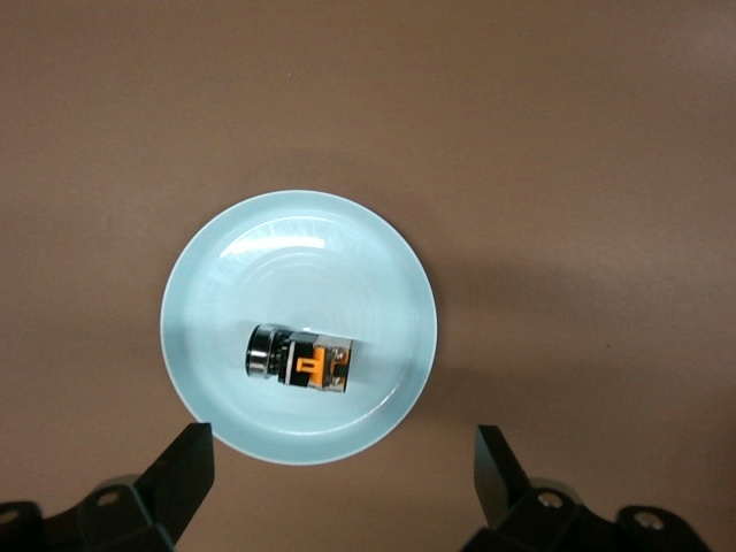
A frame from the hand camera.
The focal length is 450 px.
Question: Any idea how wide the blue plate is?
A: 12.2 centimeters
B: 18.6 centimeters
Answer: B

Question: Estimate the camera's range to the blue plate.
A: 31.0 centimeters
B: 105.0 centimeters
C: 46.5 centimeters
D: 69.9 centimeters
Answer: A

